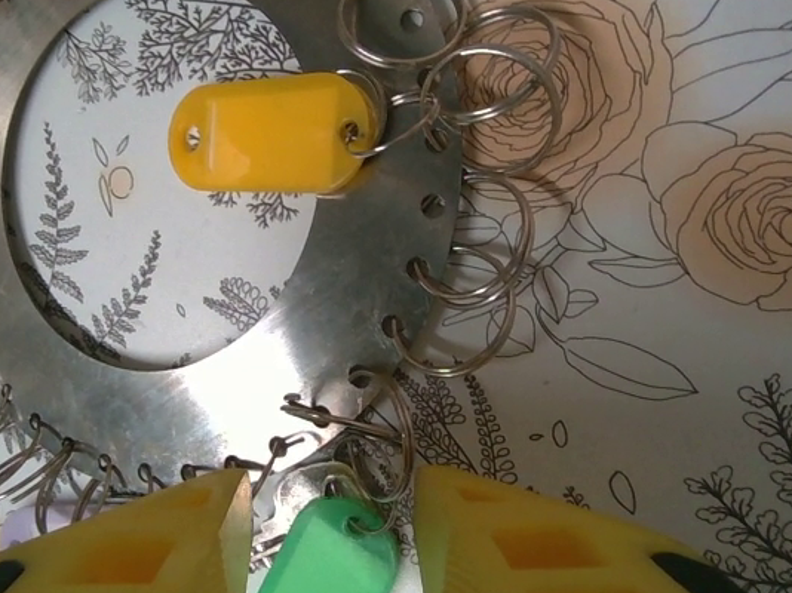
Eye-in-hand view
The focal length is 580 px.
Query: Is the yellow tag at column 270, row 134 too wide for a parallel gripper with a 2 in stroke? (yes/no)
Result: No
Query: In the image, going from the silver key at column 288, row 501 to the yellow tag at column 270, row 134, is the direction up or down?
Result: up
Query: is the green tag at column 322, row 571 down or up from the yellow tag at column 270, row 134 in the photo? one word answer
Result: down
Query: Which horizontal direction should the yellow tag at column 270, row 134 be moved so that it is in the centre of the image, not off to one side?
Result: right
